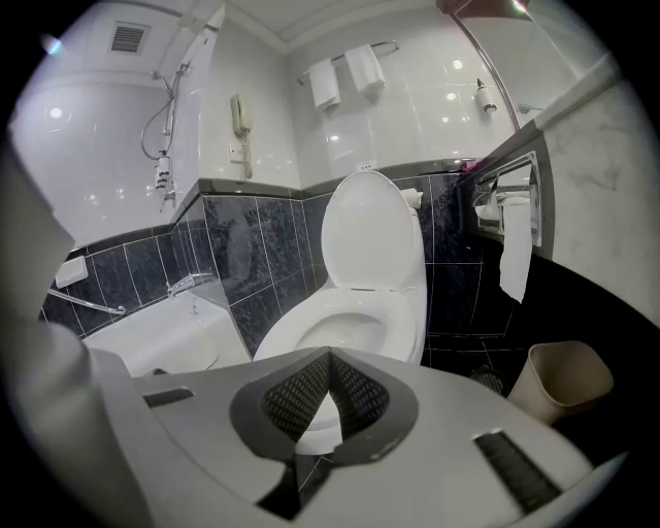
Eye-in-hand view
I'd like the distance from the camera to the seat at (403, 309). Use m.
I'd say 0.382m.

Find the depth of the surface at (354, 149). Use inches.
Roughly 25.9in.

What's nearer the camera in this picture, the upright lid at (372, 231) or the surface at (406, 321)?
That would be the surface at (406, 321).

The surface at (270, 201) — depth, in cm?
That's 67.5cm.

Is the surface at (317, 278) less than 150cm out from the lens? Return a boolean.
True

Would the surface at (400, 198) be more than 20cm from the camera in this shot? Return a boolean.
True

